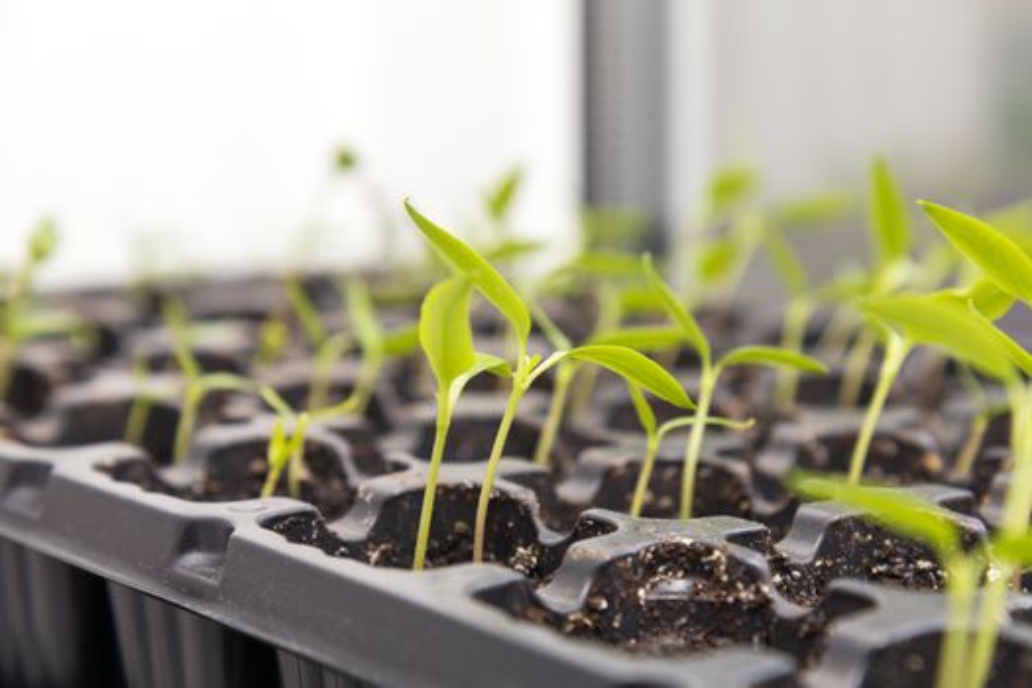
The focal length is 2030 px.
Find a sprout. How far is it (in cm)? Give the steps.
Location: (523, 358)
Edges: (405, 201), (681, 405)
Apparent size = √((681 - 405)² + (405 - 201)²) = 343 px
True size ≈ 4.8 cm
Distance = focal length · true size / apparent size = 2030 · 4.8 / 343 = 28.4 cm
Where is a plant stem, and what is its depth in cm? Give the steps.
Location: (494, 464)
Edges: (474, 561), (519, 372)
Apparent size = √((519 - 474)² + (561 - 372)²) = 194 px
True size ≈ 2.9 cm
Distance = focal length · true size / apparent size = 2030 · 2.9 / 194 = 30.3 cm
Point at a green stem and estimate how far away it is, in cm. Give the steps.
Location: (433, 480)
Edges: (417, 569), (447, 390)
Apparent size = √((447 - 417)² + (569 - 390)²) = 181 px
True size ≈ 2.6 cm
Distance = focal length · true size / apparent size = 2030 · 2.6 / 181 = 29.2 cm
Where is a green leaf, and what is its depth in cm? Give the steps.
Location: (887, 510)
Edges: (791, 476), (958, 535)
Apparent size = √((958 - 791)² + (535 - 476)²) = 177 px
True size ≈ 2.1 cm
Distance = focal length · true size / apparent size = 2030 · 2.1 / 177 = 24.1 cm
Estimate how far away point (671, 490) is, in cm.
36.1
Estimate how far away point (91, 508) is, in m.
0.34
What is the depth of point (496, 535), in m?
0.33
